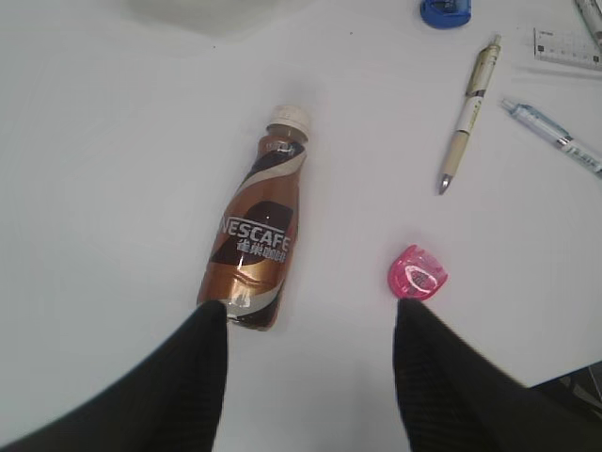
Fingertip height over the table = 24.0 cm
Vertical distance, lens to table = 36.4 cm
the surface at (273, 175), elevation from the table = 4.7 cm
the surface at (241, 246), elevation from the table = 5.7 cm
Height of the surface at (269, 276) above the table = 5.3 cm
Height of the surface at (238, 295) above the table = 5.8 cm
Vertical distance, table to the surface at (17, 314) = 0.0 cm
